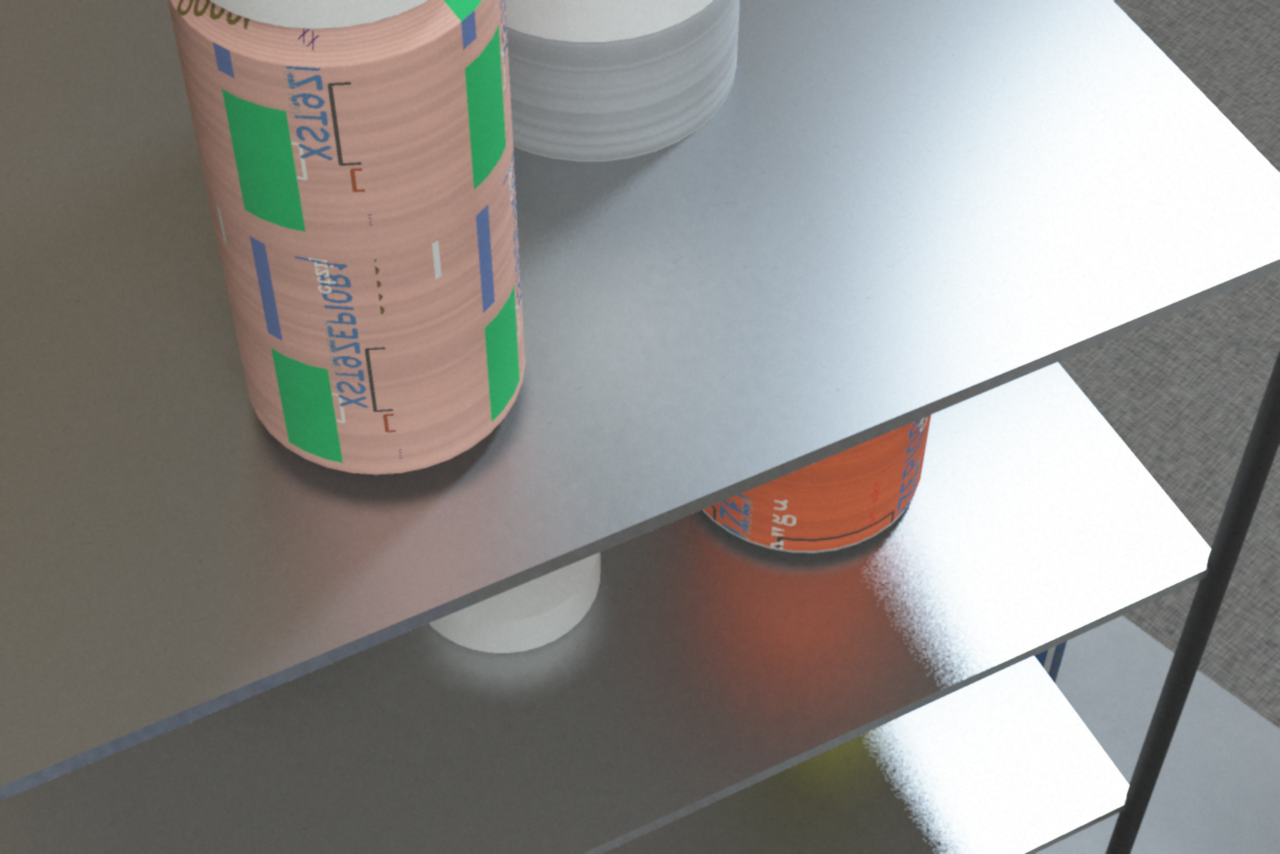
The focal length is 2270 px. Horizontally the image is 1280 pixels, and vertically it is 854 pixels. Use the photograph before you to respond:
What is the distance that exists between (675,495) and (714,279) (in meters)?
0.066

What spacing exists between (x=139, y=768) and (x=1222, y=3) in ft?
5.763

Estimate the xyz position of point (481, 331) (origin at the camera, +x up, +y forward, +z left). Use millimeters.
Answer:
(20, 483, 34)

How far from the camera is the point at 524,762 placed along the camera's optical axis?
0.625 metres

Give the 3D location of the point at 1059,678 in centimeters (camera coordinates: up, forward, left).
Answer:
(-10.8, 97.8, -18.1)

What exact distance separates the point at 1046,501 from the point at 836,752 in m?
0.150

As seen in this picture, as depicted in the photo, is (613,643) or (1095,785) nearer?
(613,643)

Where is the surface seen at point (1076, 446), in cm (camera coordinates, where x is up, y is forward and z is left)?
(-0.6, 69.5, -13.4)

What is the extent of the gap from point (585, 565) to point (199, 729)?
0.117 meters

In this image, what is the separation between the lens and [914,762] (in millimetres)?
786

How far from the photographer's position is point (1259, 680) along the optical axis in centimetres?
168.9

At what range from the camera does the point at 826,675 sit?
2.110 ft

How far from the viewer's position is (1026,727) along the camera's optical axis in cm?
79.5

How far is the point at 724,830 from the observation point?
0.769 metres

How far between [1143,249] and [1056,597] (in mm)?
140

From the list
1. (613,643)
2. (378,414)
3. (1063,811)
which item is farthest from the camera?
(1063,811)

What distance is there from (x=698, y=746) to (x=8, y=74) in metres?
0.258

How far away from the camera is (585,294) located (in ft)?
1.788

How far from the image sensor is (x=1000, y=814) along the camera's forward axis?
30.45 inches

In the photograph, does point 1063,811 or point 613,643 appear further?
point 1063,811

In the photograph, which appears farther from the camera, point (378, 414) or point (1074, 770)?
point (1074, 770)

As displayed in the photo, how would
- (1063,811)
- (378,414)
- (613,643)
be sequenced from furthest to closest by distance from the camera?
1. (1063,811)
2. (613,643)
3. (378,414)

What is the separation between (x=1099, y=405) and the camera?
72.94 inches
